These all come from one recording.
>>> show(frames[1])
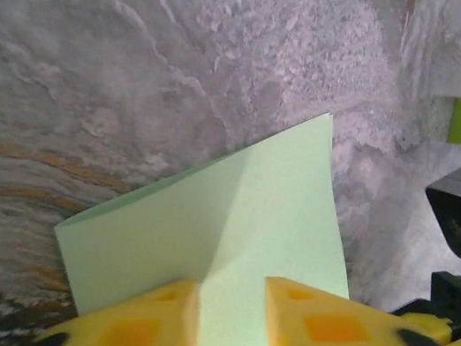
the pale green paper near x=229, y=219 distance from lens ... 0.099 meters
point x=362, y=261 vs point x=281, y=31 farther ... Point x=362, y=261
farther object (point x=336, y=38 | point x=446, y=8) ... Point x=446, y=8
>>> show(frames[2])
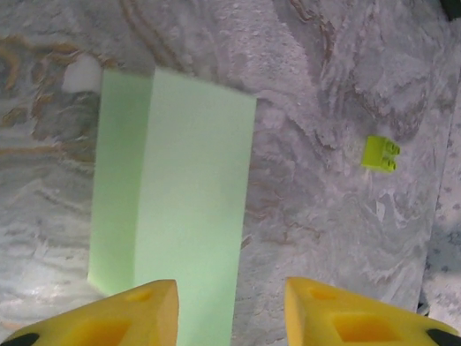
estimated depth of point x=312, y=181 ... 0.295 meters
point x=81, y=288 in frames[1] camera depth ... 0.072 meters
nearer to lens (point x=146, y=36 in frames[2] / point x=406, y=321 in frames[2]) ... Point x=406, y=321 in frames[2]
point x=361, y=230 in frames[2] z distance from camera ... 0.383 meters
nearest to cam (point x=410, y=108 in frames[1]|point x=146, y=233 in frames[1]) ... Point x=146, y=233 in frames[1]
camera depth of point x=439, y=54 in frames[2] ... 0.465 meters
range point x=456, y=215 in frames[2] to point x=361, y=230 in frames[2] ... 0.343 meters
